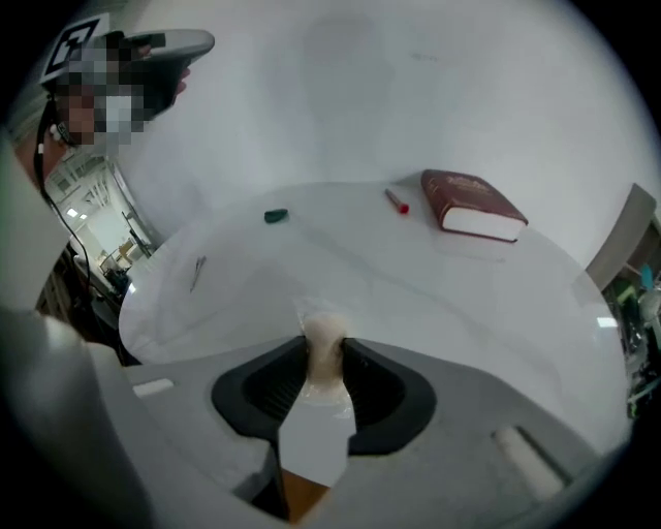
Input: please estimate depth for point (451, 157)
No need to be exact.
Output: 28 cm
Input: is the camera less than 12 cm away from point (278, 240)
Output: no
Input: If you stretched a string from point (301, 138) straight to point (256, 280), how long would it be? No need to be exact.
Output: 41 cm
